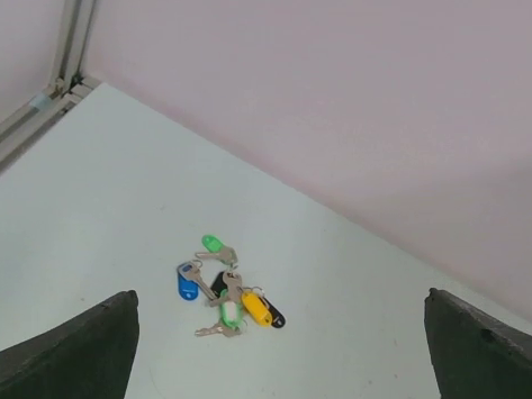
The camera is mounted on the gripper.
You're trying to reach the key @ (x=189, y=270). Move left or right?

left

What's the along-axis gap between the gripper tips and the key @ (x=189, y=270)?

0.255 m

